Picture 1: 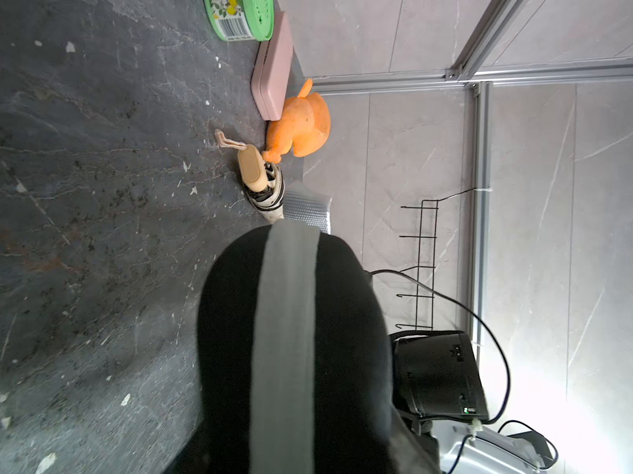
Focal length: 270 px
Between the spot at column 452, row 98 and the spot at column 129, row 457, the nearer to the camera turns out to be the spot at column 129, row 457.
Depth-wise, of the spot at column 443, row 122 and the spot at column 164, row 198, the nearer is the spot at column 164, row 198.
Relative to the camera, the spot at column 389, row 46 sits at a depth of 623 millimetres.
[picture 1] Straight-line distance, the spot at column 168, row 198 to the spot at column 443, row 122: 759 millimetres.
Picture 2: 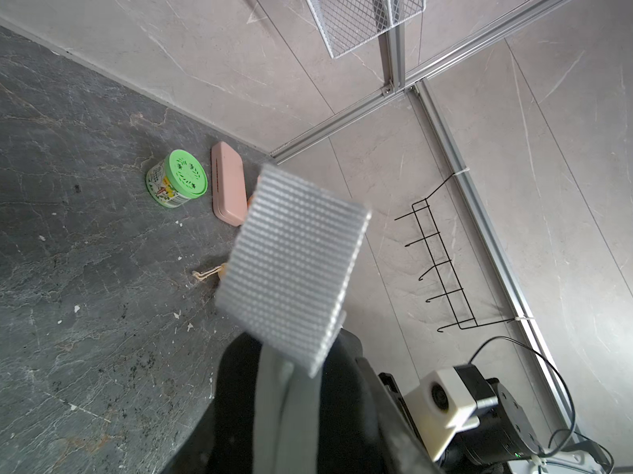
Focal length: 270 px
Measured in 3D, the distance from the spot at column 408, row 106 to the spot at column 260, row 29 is 507 millimetres.
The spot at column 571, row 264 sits 670 millimetres from the camera.
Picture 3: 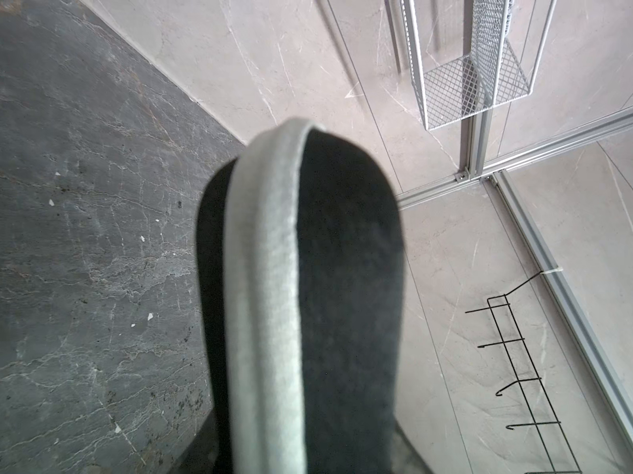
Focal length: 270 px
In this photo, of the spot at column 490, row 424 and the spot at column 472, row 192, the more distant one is the spot at column 472, row 192.
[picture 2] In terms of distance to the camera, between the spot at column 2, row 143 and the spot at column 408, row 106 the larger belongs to the spot at column 408, row 106.
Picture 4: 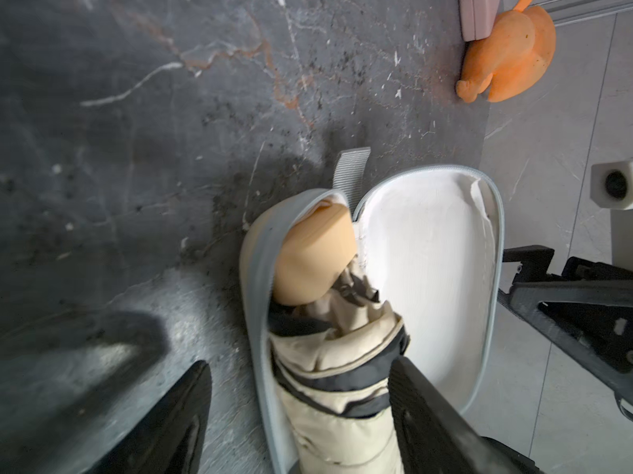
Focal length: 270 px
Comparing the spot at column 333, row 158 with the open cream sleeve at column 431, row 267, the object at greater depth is the open cream sleeve at column 431, row 267.
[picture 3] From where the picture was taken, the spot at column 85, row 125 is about 226 millimetres away.
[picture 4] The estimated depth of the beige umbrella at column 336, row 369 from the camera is 105 millimetres.
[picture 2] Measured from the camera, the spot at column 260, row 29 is 419 millimetres away.
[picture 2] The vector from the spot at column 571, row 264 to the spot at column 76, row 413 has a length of 928 millimetres.
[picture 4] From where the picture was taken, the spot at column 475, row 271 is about 191 millimetres away.
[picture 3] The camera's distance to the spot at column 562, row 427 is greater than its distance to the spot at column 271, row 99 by 163 millimetres.
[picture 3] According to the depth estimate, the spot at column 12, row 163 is 174 millimetres from the camera.
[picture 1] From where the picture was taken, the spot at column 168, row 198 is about 222 millimetres away.
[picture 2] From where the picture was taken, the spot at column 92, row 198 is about 286 millimetres away.
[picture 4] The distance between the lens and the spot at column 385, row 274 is 189 millimetres.
